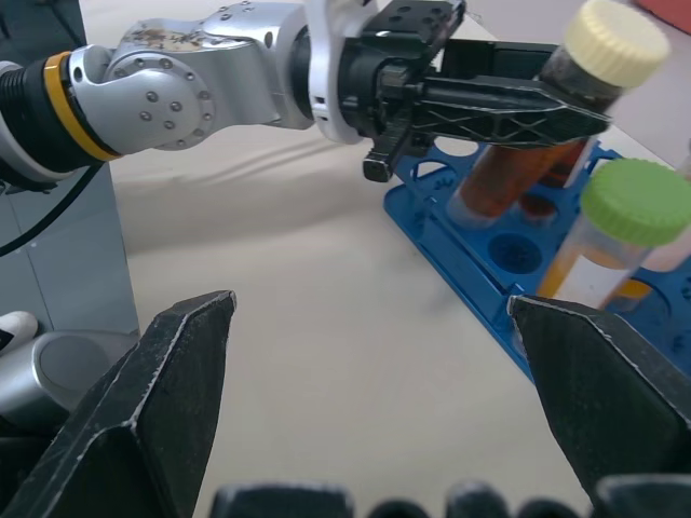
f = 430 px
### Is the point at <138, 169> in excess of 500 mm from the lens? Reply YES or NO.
NO

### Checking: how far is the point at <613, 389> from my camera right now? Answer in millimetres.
67 mm

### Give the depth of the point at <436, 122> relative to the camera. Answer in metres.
0.181 m

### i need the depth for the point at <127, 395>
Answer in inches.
2.3 in

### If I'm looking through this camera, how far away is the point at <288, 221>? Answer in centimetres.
28.5 cm

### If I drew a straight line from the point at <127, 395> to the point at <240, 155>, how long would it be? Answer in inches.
11.2 in

